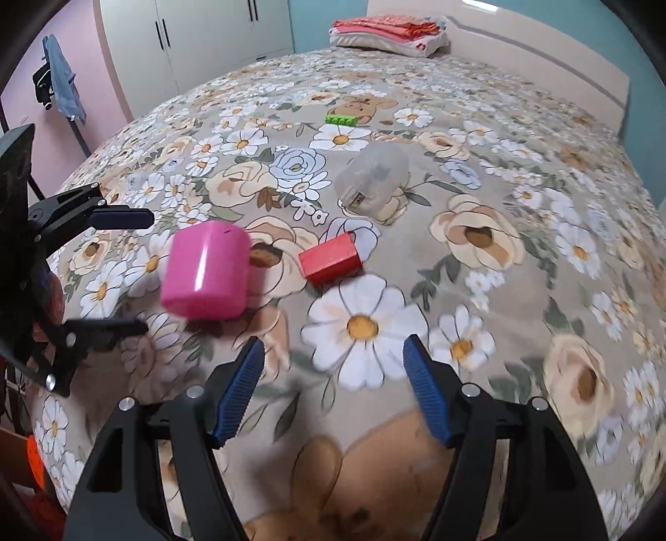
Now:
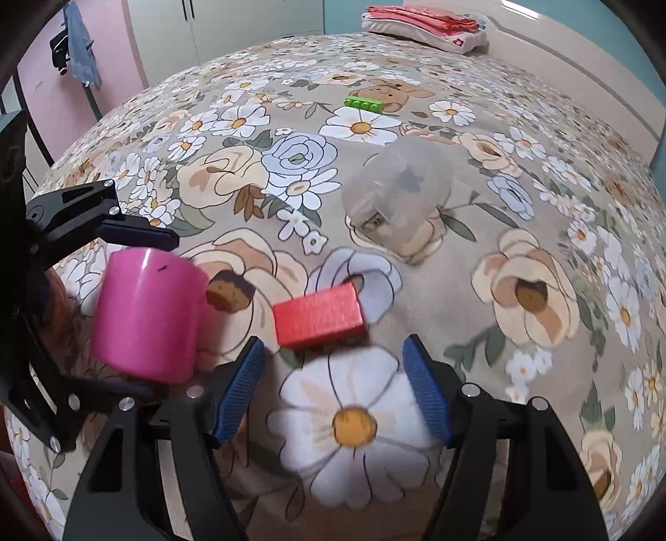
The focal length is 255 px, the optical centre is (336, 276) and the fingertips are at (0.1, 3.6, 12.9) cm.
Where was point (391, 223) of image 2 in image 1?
[369, 200]
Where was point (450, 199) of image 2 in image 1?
[410, 182]
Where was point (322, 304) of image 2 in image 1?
[331, 247]
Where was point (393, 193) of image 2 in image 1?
[370, 181]
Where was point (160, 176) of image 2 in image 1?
[189, 187]
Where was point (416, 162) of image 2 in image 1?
[383, 160]
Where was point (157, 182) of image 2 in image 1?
[186, 193]
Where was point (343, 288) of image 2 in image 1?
[343, 236]
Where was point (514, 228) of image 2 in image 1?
[460, 194]
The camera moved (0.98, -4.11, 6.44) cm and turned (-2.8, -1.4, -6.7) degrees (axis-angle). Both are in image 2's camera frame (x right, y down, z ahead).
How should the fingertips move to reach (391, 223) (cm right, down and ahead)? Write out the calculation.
In image 1: (369, 200)
Lens distortion: too large to triangulate
Depth by eye ≈ 13.8 cm
Right of the camera = (x - centre x) · depth / focal length = (391 - 336) · 13.8 / 255 = 3.0 cm
Down from the camera = (y - centre y) · depth / focal length = (223 - 276) · 13.8 / 255 = -2.9 cm
From the fingertips = (right, down, depth) - fingertips = (3.0, -2.9, 13.8) - (0.1, 3.6, 12.9) = (2.9, -6.5, 0.9) cm
Between the fingers? no
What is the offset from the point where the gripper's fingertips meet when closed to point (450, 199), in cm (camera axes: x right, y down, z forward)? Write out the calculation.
In image 1: (410, 182)
Lens distortion: too large to triangulate
Depth by eye ≈ 16.5 cm
Right of the camera ≈ 8.2 cm
Down from the camera ≈ -5.5 cm
From the fingertips = (right, down, depth) - fingertips = (8.2, -5.5, 16.5) - (0.1, 3.6, 12.9) = (8.1, -9.1, 3.6) cm
Between the fingers? no
